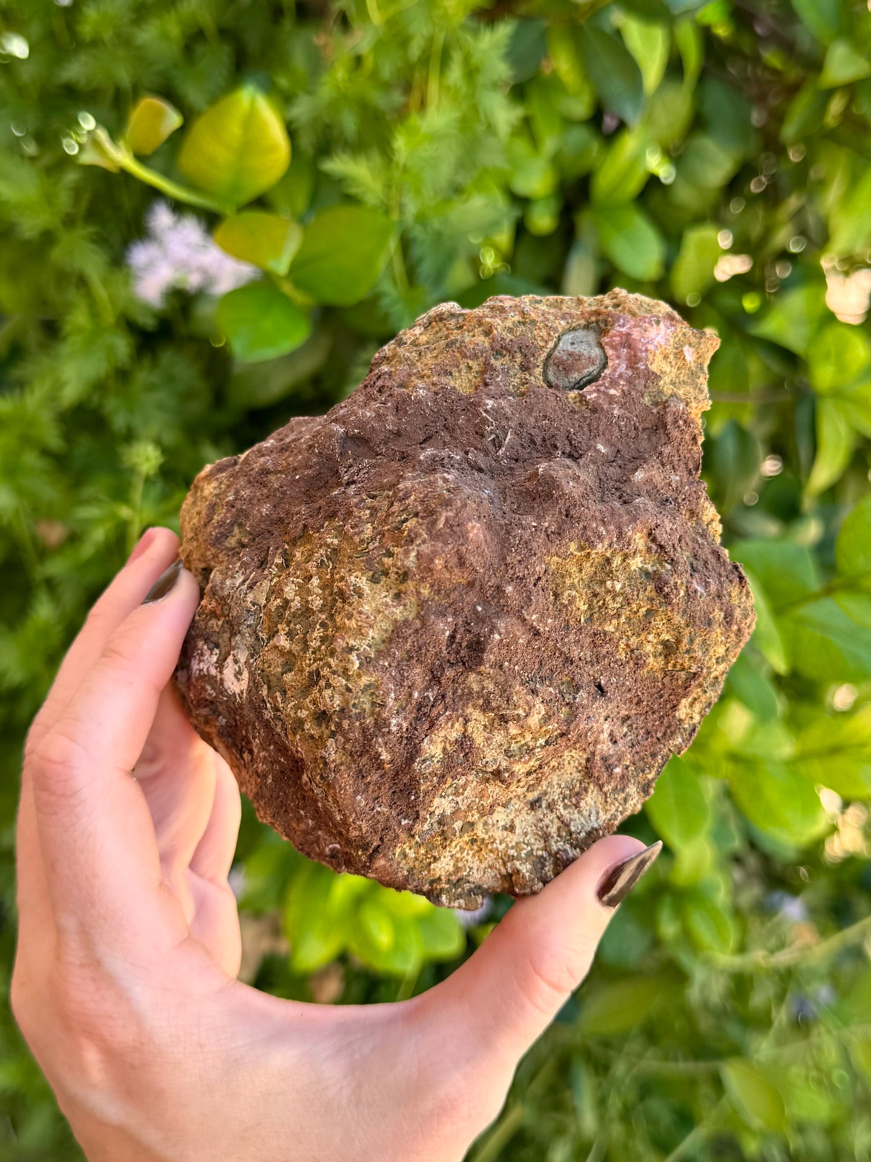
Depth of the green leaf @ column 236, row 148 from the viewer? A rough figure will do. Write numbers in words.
Thirty-one centimetres
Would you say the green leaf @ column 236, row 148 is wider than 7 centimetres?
No
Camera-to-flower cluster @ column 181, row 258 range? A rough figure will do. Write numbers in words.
Thirty-five centimetres
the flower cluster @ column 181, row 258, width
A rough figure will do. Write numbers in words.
Four centimetres
